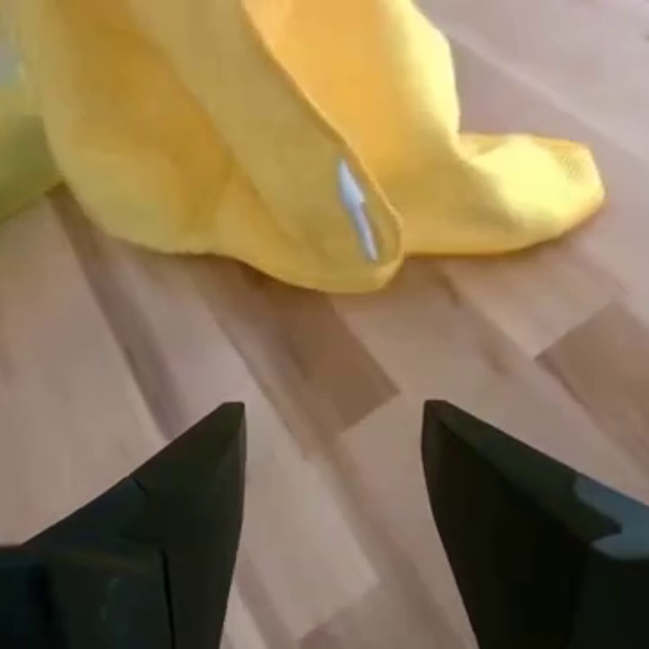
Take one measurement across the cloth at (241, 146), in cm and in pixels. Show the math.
True size ≈ 21.4 cm
Opposite edges: (51, 146), (577, 146)
Size in pixels = 577 - 51 = 526 px
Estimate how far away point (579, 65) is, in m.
0.267
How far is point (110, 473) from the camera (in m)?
0.236
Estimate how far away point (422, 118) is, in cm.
20.3
